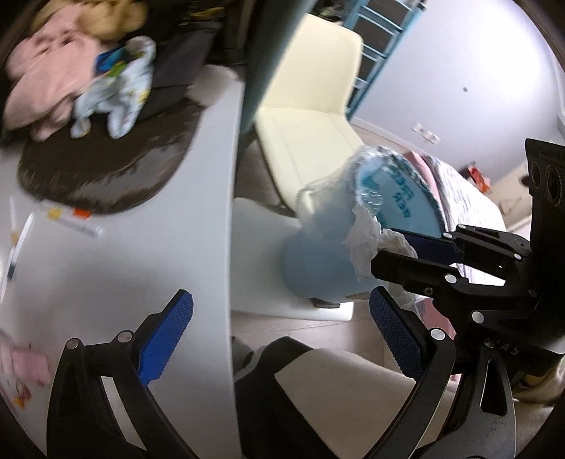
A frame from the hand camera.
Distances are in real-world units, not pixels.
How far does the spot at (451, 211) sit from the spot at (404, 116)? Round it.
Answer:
51 in.
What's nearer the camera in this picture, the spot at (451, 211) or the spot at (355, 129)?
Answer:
The spot at (451, 211).
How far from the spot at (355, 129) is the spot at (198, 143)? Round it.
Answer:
67 in.
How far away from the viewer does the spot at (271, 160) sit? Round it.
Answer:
22 in.
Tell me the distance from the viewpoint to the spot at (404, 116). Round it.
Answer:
62 in.
